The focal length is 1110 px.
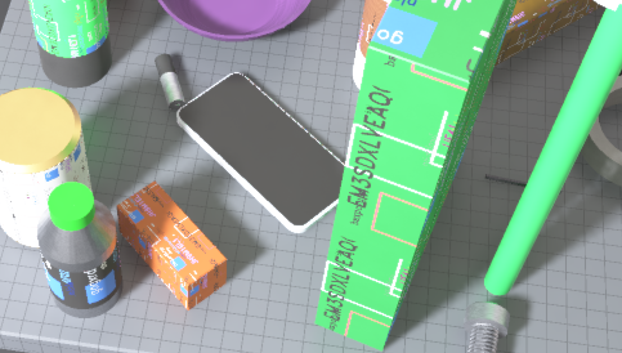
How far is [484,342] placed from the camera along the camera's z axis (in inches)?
31.27

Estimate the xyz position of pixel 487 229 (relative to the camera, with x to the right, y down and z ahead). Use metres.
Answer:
(0.136, 0.041, 0.874)

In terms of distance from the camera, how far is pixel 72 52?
880mm

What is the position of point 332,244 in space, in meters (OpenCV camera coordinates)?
(0.014, 0.043, 0.718)

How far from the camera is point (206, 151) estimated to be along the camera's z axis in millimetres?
892

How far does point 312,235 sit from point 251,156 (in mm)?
82

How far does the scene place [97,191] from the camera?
34.05 inches

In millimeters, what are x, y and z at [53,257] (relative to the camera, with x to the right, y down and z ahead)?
(-172, 54, 736)

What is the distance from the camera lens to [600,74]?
626 millimetres

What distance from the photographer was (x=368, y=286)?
0.743 metres

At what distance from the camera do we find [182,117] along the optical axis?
0.900 metres

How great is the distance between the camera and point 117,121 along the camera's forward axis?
35.55 inches

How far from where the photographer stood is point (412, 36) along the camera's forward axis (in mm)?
562
